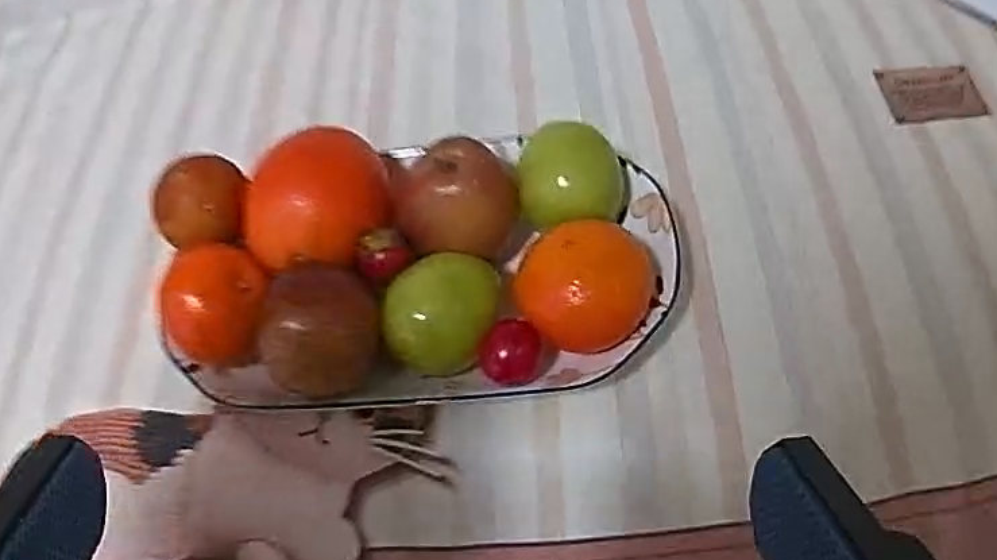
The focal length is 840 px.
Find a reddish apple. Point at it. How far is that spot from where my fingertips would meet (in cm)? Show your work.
Where the fingertips would meet: at (430, 440), depth ~ 12.9 cm
Reddish apple: at (455, 196), depth ~ 39.9 cm
Forward = object depth - fingertip depth = 39.9 - 12.9 = 27.0 cm
Right of the fingertips ~ 1.4 cm
Down from the fingertips ~ -4.3 cm
Total distance = sqrt(forward**2 + right**2 + down**2) = sqrt(27.0**2 + 1.4**2 + (-4.3)**2) = 27.4 cm
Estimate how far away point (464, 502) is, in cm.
36.9
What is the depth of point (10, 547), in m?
0.09
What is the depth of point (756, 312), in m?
0.40
